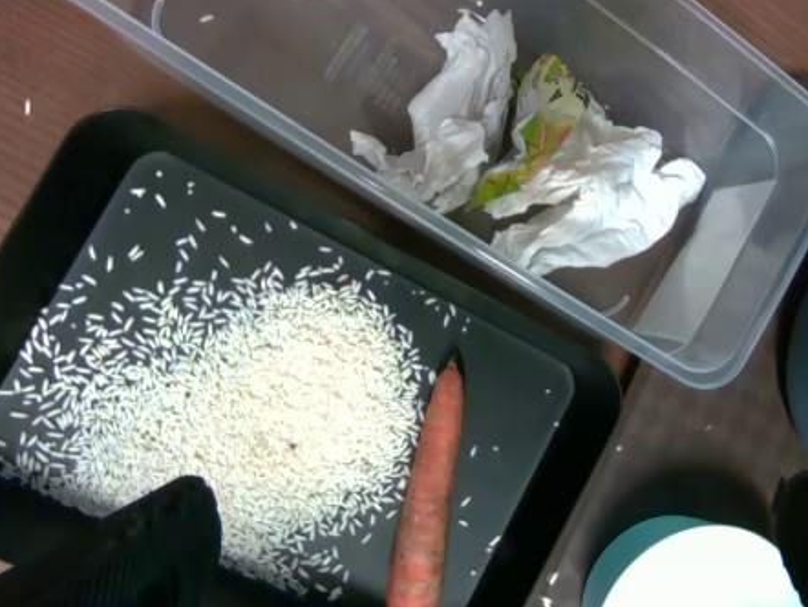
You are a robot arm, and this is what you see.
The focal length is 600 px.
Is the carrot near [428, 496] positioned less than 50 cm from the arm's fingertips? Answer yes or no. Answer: yes
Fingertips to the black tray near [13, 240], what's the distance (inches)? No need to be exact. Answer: 9 in
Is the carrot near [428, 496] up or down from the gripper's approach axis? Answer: down
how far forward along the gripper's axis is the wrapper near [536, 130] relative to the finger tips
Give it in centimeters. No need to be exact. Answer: 19 cm
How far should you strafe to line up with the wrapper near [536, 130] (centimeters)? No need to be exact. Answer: right 2 cm
